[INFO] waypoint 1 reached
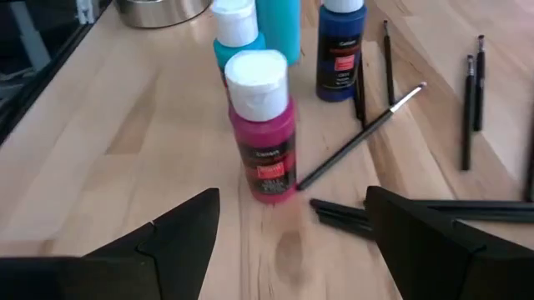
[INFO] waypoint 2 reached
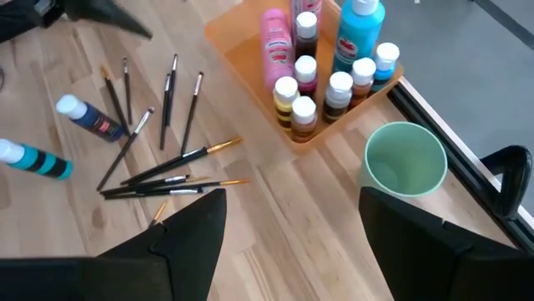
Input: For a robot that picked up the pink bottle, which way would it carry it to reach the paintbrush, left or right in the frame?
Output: Left.
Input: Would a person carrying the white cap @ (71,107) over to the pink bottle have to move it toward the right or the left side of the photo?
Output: Right.
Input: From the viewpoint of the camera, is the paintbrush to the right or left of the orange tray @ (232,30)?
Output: Left.
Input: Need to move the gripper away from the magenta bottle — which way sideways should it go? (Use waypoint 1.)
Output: Right.
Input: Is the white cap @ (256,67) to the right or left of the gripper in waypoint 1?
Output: Left.
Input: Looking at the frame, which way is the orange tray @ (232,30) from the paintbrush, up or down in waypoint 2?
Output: Up.
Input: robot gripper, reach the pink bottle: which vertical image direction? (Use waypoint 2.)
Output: Up.
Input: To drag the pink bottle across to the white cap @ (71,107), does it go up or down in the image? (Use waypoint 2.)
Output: Down.
